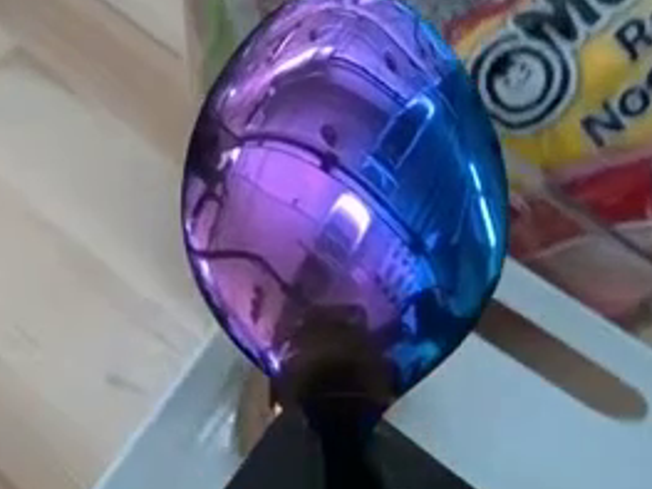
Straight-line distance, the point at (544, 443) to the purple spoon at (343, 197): 155 millimetres.
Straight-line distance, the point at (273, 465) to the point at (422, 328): 34 millimetres.
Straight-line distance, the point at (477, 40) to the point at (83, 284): 137 millimetres.
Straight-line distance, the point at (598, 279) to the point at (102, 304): 142 millimetres.
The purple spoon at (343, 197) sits 109 millimetres from the camera.
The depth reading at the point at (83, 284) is 245 millimetres.
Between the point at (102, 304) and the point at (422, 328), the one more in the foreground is the point at (422, 328).
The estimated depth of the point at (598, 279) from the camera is 191 millimetres.
